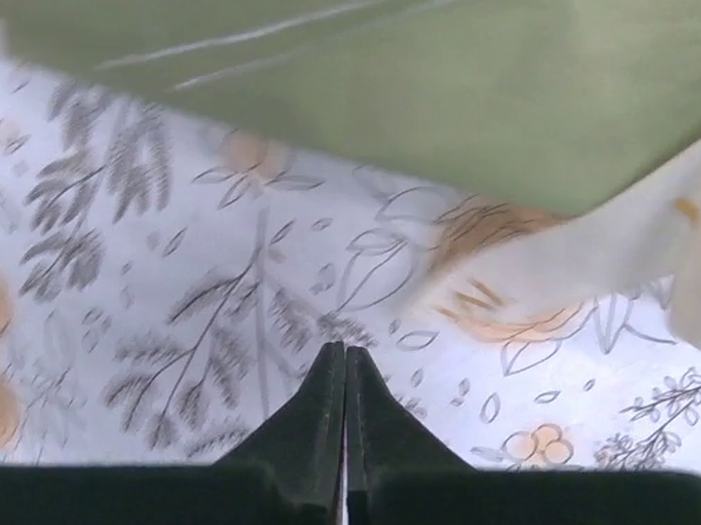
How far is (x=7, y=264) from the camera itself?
0.174 meters

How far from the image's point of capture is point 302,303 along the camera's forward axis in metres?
0.158

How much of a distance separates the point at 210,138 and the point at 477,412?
0.099m

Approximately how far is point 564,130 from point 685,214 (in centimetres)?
2.6

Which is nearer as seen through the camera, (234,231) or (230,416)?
(234,231)

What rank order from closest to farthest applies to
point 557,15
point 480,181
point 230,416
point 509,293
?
point 557,15 < point 480,181 < point 509,293 < point 230,416

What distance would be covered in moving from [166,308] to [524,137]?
0.114m

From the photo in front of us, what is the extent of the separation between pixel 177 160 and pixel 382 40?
82mm

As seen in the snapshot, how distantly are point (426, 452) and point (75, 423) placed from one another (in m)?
0.150

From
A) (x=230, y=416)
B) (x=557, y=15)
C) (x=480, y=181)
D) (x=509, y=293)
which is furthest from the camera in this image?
(x=230, y=416)

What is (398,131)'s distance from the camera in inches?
3.83

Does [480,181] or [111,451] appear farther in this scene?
[111,451]

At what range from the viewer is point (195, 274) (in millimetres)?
162

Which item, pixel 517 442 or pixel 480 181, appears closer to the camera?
pixel 480 181

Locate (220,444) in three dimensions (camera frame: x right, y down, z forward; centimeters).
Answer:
(-4.0, 5.6, 18.1)

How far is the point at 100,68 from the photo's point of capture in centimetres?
10.1

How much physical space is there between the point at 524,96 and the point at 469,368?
8.5 centimetres

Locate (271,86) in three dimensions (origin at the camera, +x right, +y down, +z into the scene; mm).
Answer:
(-12, -28, 95)

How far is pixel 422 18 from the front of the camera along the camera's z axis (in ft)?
0.269

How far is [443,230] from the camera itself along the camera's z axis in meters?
0.144

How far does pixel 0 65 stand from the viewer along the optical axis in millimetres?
153

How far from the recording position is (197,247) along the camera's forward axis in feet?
0.522

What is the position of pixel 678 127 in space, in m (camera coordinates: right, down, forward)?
(0.048, -0.020, 0.086)
